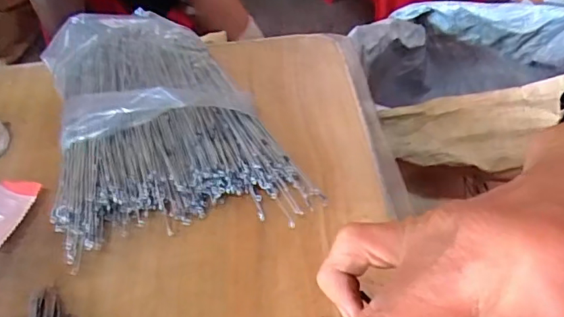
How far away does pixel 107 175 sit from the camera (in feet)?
1.10

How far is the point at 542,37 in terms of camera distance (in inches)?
24.70

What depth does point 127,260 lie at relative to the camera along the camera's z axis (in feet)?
1.03

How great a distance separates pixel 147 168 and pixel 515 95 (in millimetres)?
334

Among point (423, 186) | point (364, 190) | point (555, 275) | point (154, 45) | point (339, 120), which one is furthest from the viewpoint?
point (423, 186)

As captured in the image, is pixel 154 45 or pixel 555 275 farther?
pixel 154 45

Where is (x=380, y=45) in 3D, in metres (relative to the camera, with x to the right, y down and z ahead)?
(0.130, -0.150, 0.669)

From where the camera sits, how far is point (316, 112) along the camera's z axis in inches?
15.65

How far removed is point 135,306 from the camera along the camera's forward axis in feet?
0.96

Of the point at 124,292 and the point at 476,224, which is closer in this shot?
the point at 476,224

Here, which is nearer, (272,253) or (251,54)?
(272,253)

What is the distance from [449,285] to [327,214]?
167 mm

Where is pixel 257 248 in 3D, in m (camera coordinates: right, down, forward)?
(-0.015, 0.055, 0.315)

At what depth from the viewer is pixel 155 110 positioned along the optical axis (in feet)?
1.17

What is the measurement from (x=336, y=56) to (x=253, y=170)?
157 millimetres

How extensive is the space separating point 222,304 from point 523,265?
180 mm

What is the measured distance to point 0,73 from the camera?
0.46m

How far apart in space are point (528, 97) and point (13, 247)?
17.01 inches

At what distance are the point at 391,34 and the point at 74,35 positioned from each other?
0.41 m

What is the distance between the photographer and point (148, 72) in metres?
0.41

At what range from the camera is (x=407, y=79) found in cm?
77.7

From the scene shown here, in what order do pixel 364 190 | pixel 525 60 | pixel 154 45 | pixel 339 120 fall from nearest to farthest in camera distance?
pixel 364 190, pixel 339 120, pixel 154 45, pixel 525 60

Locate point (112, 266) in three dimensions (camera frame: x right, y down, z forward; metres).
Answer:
(-0.101, 0.064, 0.312)
